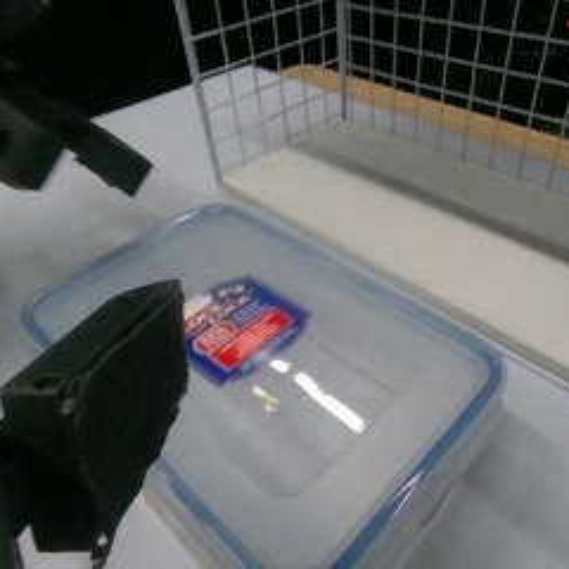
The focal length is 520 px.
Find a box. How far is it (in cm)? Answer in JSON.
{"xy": [337, 420], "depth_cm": 17.9}
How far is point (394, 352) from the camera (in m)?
0.203
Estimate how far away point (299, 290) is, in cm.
23.2
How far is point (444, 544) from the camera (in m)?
0.213
